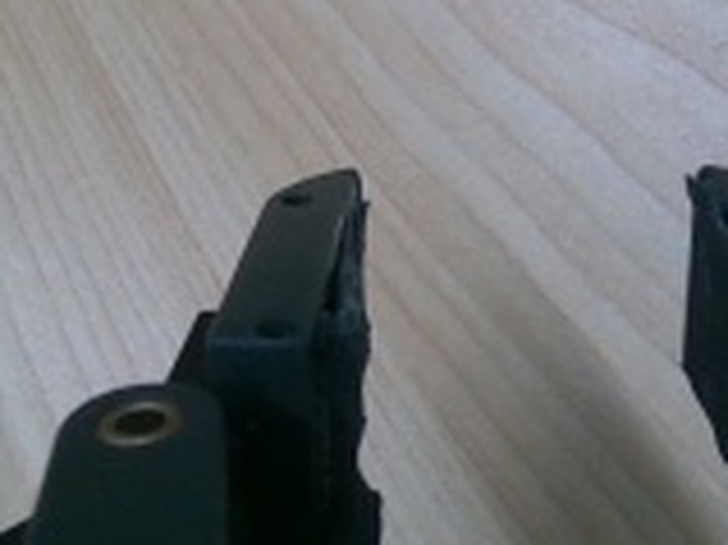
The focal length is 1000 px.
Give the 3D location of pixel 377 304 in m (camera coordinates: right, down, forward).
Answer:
(0.002, 0.004, 0.143)

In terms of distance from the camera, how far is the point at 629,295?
0.441 feet

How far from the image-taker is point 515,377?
0.134m

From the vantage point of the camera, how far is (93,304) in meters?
0.154

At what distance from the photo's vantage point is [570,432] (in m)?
0.129

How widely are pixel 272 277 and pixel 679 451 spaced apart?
6.8cm

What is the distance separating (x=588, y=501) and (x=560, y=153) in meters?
0.050

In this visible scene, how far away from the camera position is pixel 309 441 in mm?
73

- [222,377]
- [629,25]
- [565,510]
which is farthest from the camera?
[629,25]

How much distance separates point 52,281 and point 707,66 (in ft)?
0.343

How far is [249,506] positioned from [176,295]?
8.0 cm

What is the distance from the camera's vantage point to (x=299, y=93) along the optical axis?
0.160m

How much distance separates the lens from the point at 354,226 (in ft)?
0.317

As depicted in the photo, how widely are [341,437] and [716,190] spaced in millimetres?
42

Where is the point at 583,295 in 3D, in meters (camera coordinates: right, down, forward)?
(0.030, 0.003, 0.136)

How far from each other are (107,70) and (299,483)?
11.5 centimetres

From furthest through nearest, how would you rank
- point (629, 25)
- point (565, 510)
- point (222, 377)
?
point (629, 25)
point (565, 510)
point (222, 377)

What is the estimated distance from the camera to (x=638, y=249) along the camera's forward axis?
0.447 ft

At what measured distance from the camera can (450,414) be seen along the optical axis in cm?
13.4

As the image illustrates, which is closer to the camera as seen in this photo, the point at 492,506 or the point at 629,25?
the point at 492,506

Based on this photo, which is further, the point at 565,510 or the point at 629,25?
the point at 629,25

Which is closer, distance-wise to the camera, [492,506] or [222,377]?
[222,377]

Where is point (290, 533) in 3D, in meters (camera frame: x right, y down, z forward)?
(-0.005, 0.019, 0.075)
